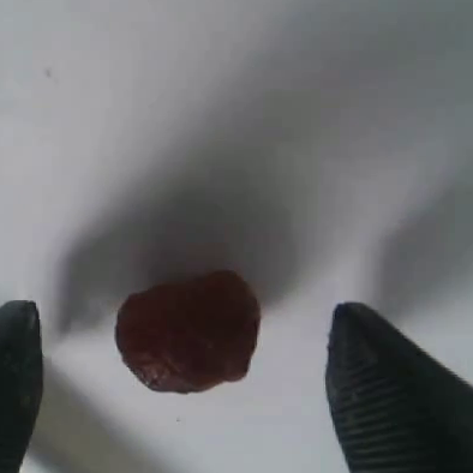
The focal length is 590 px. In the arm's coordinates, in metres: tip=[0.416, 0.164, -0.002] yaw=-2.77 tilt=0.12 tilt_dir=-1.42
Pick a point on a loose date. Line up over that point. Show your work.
Loose date: pixel (189, 330)
Where the gripper would land: (192, 346)
Error right in the picture ≈ -0.001 m
Error up in the picture ≈ 0.008 m
Picture right, in the arm's axes = (cos(yaw), sin(yaw)) = (cos(-2.77), sin(-2.77)) = (-0.932, -0.363)
Picture up, in the arm's axes = (-sin(yaw), cos(yaw)) = (0.363, -0.932)
Move = error right × picture right + error up × picture up = -0.001 × (-0.932, -0.363) + 0.008 × (0.363, -0.932) = (0.004, -0.007) m
Target = tip + move = (0.416, 0.164) + (0.004, -0.007) = (0.420, 0.157) m
Distance to move = √(0.004² + (-0.007)²) = 0.008 m
Lined up before moving (within 0.02 m)? 0.008 < 0.02, so yes
